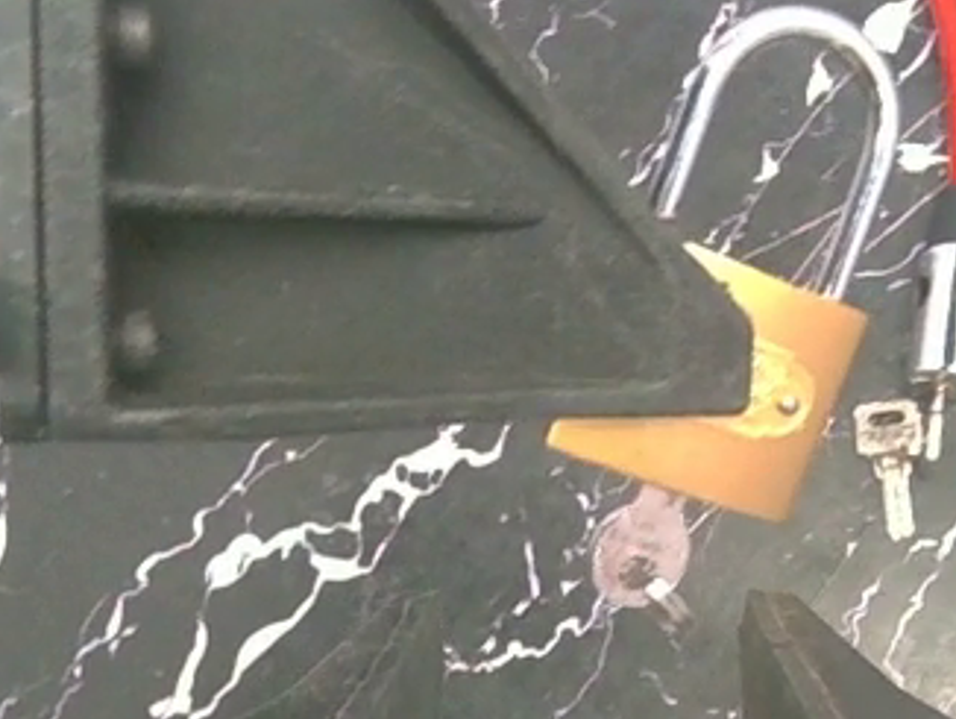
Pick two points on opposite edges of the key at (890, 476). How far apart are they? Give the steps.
Physical size ~ 4.0 cm
Opposite edges: (890, 400), (890, 535)
Size in pixels = 535 - 400 = 135 px
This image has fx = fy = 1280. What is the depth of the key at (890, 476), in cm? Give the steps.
Distance = focal length * physical size / size in pixels = 1280 * 4.0 / 135 = 37.9 cm
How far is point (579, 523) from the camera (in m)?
0.39
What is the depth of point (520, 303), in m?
0.15
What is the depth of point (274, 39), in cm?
13.0
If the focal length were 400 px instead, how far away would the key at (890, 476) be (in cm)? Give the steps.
Distance = focal length * physical size / size in pixels = 400 * 4.0 / 135 = 11.9 cm
